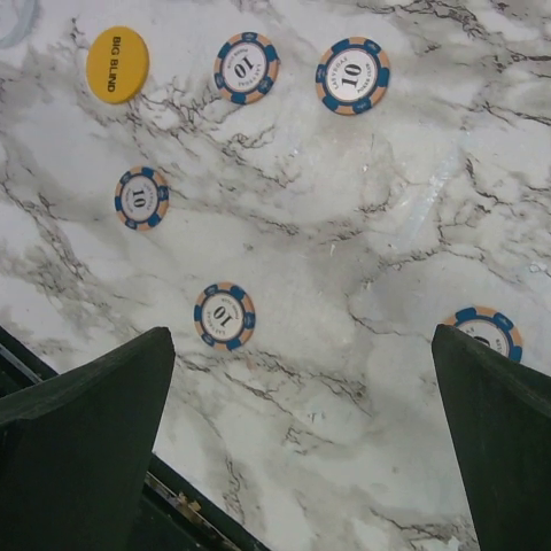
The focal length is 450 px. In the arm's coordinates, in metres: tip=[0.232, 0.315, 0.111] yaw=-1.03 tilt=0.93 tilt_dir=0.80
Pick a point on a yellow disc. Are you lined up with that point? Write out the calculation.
Yellow disc: pixel (117, 63)
Spot straight below the gripper: (369, 316)
Gap right in the image ~ -0.157 m
Gap up in the image ~ 0.160 m
Image right, in the arm's axes = (cos(yaw), sin(yaw)) = (cos(-1.03), sin(-1.03)) = (0.515, -0.857)
Image up, in the arm's axes = (-sin(yaw), cos(yaw)) = (0.857, 0.515)
Move = gap right * image right + gap up * image up = -0.157 * (0.515, -0.857) + 0.160 * (0.857, 0.515) = (0.056, 0.217) m
Target = tip + move = (0.232, 0.315) + (0.056, 0.217) = (0.288, 0.532) m
Length of the move = sqrt(0.056**2 + 0.217**2) = 0.224 m
Lined up (within 0.02 m)? 0.224 >= 0.02, so no
